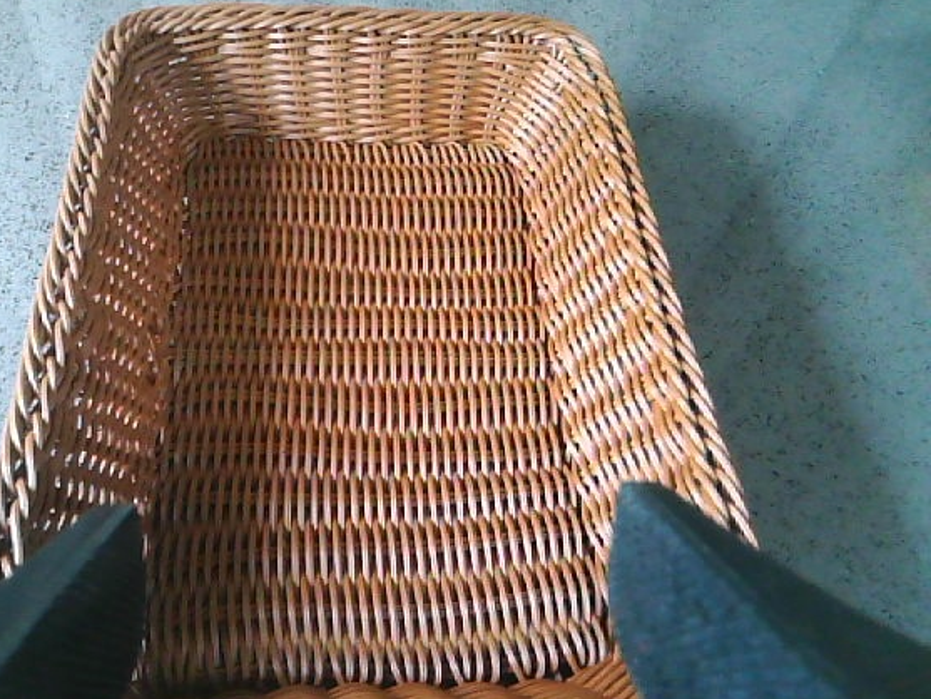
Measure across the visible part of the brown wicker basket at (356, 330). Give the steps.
Actual span ≈ 24.0 cm
Edge pixels: (17, 389), (704, 389)
Span in the image = 704 - 17 = 687 px
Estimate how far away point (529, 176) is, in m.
0.42
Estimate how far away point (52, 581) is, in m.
0.09
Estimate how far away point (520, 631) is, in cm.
29.7
